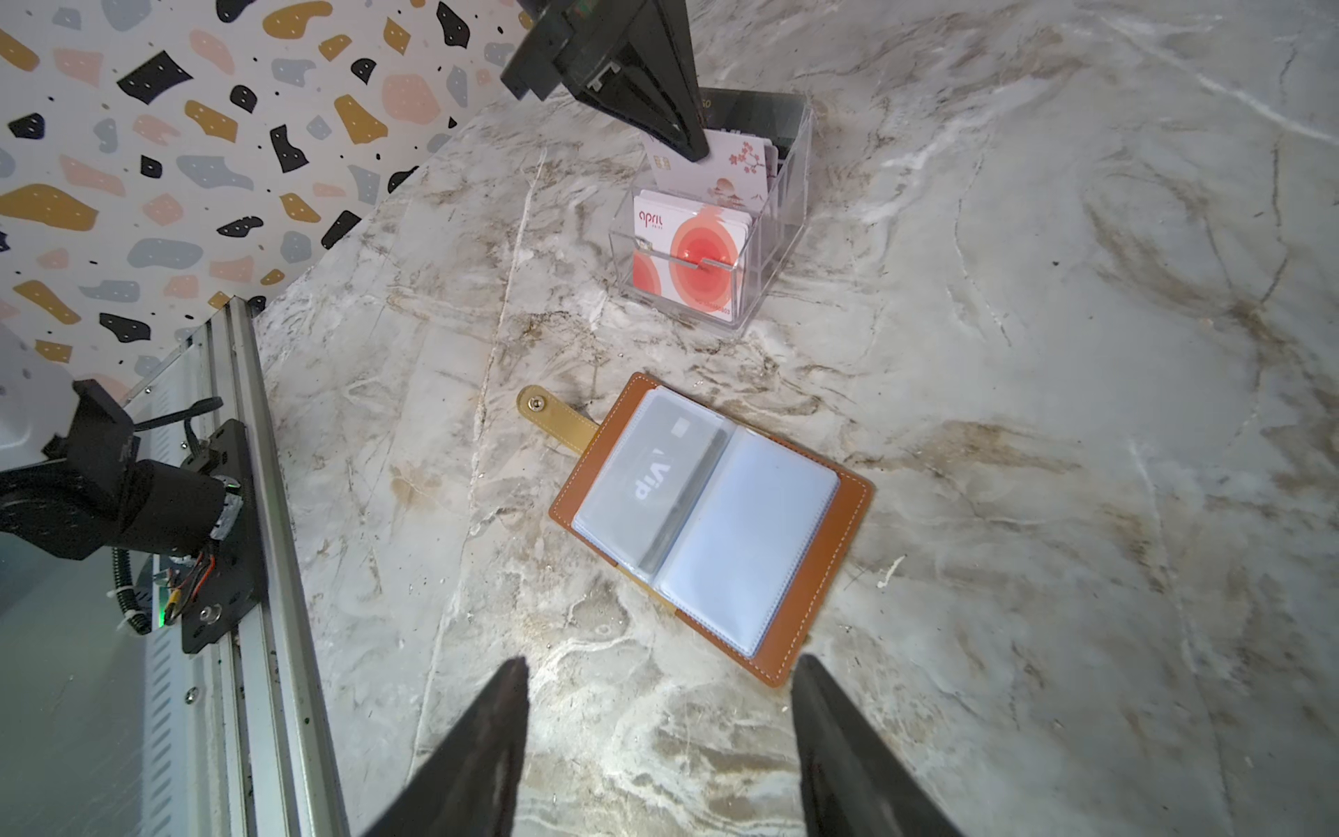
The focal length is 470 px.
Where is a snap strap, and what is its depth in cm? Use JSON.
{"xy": [555, 417], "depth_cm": 30.5}
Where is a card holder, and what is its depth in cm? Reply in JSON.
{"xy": [811, 576], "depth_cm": 22.5}
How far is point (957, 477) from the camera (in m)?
0.226
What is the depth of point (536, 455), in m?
0.319
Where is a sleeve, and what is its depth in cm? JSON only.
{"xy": [646, 478], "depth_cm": 27.2}
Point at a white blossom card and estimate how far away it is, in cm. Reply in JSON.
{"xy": [731, 182], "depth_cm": 28.5}
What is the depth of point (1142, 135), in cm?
26.2
